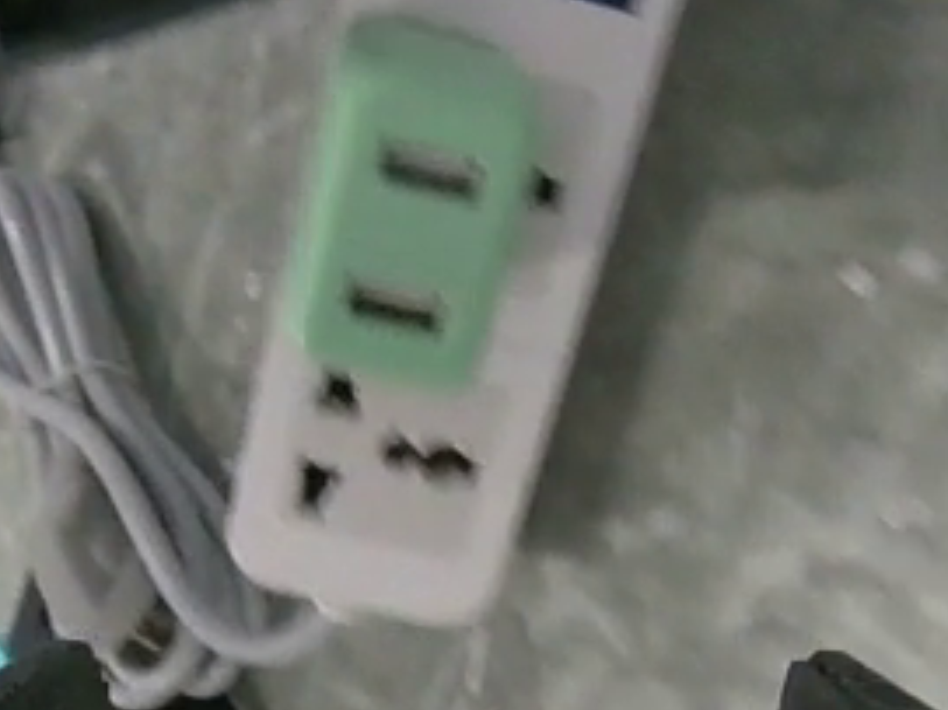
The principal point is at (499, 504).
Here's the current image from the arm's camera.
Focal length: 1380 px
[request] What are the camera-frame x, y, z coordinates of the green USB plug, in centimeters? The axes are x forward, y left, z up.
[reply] (17.1, 1.0, 4.1)
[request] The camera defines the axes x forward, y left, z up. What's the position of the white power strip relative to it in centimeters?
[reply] (23.7, 2.0, 0.1)
